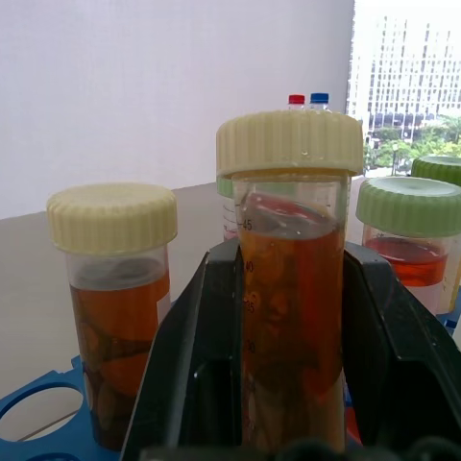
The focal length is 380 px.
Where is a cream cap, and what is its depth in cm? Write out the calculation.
Location: (115, 218)
Edge pixels: (48, 219), (176, 219)
Apparent size = 176 − 48 = 128 px
Real size ≈ 4.0 cm
Depth = focal length × real size ÷ apparent size = 380 × 4.0 ÷ 128 = 11.9 cm
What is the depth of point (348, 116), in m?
0.080
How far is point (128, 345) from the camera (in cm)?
12.8
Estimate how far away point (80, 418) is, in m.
0.142
